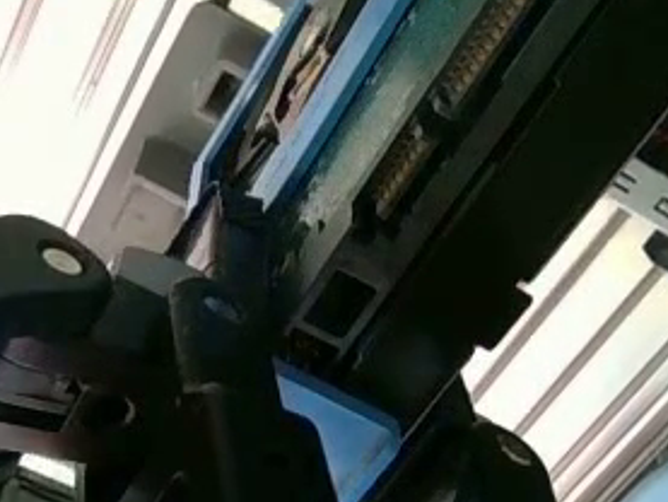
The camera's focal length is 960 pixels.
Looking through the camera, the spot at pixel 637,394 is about 58.6 cm away.
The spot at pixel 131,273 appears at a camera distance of 11.8 cm.
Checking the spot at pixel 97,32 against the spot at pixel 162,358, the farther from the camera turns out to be the spot at pixel 97,32.
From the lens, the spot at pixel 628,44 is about 11.5 cm away.
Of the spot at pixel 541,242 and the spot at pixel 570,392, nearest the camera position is the spot at pixel 541,242.
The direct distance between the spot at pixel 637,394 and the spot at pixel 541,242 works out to 49.5 cm.
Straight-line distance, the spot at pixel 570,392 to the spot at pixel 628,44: 49.2 cm.
